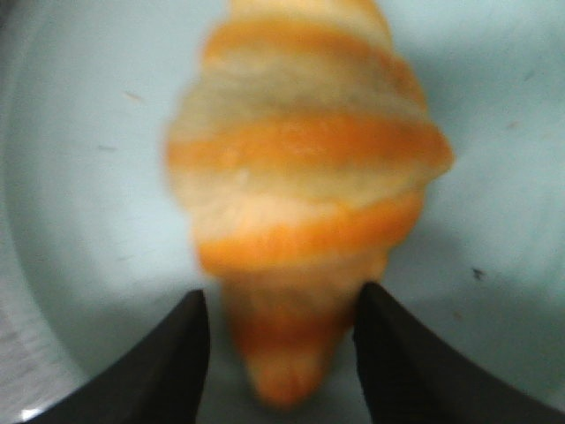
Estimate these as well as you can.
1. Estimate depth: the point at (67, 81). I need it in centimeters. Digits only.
14.7
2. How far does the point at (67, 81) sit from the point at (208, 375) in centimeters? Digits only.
10.6
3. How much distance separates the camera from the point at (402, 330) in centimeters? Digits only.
8.8
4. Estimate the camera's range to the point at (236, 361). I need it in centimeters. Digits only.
12.5
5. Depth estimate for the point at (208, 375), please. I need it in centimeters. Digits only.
12.3
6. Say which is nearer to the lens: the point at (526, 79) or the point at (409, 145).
point at (409, 145)
